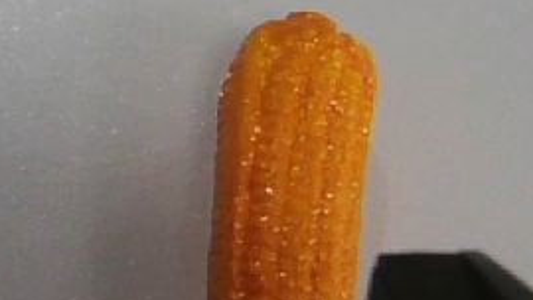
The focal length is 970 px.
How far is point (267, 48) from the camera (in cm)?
29.2
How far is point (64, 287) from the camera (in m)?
0.302
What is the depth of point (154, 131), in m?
0.324
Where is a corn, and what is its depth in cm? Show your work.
Location: (299, 91)
Endpoints: (211, 248), (356, 262)
Apparent size = sqrt((356 - 211)^2 + (262 - 248)^2) = 146 px
Real size: about 4.0 cm
Distance = focal length * real size / apparent size = 970 * 4.0 / 146 = 26.6 cm
